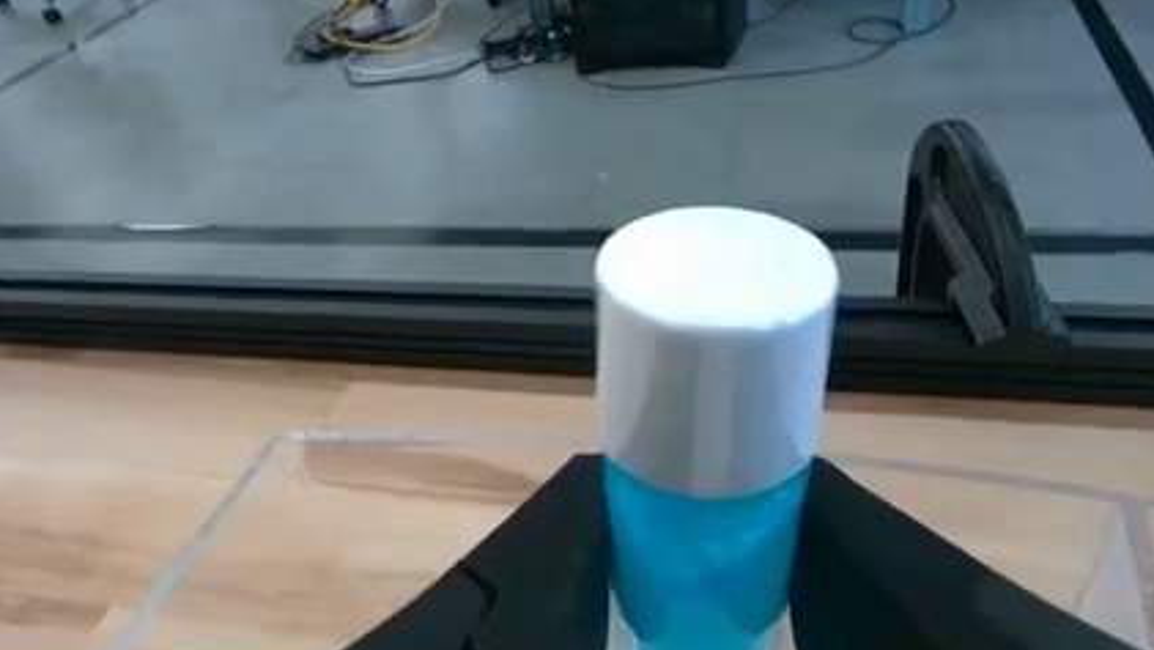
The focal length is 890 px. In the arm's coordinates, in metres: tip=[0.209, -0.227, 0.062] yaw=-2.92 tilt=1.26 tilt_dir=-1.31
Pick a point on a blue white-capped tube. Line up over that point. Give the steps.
Blue white-capped tube: at (700, 533)
Where the gripper would land: (697, 492)
Offset right in the image: about 0.000 m
Offset up in the image: about -0.017 m
Image right, in the arm's axes = (cos(yaw), sin(yaw)) = (cos(-2.92), sin(-2.92)) = (-0.976, -0.220)
Image up, in the arm's axes = (-sin(yaw), cos(yaw)) = (0.220, -0.976)
Move = offset right * image right + offset up * image up = 0.000 * (-0.976, -0.220) + (-0.017) * (0.220, -0.976) = (-0.004, 0.017) m
New position = tip + move = (0.209, -0.227) + (-0.004, 0.017) = (0.205, -0.210) m
Length of the move = sqrt((-0.004)^2 + 0.017^2) = 0.017 m
Already lined up (within 0.02 m)? 0.017 < 0.02, so yes
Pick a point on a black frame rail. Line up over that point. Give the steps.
Black frame rail: at (286, 322)
Where the gripper would land: (697, 492)
Offset right in the image: about -0.127 m
Offset up in the image: about 0.155 m
Image right, in the arm's axes = (cos(yaw), sin(yaw)) = (cos(-2.92), sin(-2.92)) = (-0.976, -0.220)
Image up, in the arm's axes = (-sin(yaw), cos(yaw)) = (0.220, -0.976)
Move = offset right * image right + offset up * image up = -0.127 * (-0.976, -0.220) + 0.155 * (0.220, -0.976) = (0.158, -0.123) m
New position = tip + move = (0.209, -0.227) + (0.158, -0.123) = (0.367, -0.350) m
Length of the move = sqrt(0.158^2 + (-0.123)^2) = 0.200 m
Already lined up (within 0.02 m)? 0.200 >= 0.02, so no
